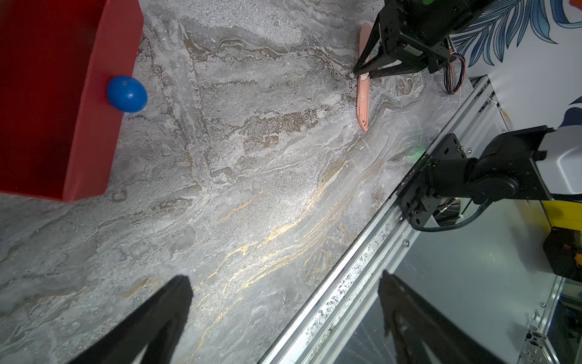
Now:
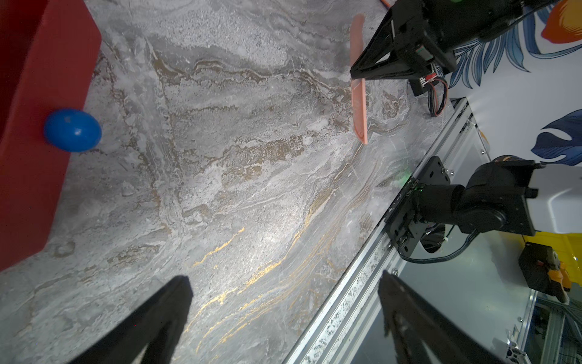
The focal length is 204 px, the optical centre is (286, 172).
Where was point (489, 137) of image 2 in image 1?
[511, 116]
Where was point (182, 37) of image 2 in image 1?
[208, 19]
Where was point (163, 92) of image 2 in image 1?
[193, 68]
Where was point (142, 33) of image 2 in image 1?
[175, 16]
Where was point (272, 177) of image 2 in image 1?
[288, 146]
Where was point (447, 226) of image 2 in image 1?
[462, 202]
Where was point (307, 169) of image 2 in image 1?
[321, 140]
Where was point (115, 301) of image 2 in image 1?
[158, 242]
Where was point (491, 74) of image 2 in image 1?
[514, 49]
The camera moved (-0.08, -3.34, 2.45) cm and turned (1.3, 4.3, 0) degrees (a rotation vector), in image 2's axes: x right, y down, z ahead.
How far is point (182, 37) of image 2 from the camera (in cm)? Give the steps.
Same point in image 1: (208, 19)
Lens distortion: small, but non-square pixels can throw off triangulation
Depth ≈ 22.2 cm
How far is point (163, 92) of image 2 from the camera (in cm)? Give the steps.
Same point in image 1: (193, 68)
Lens distortion: small, but non-square pixels can throw off triangulation
Depth ≈ 21.1 cm
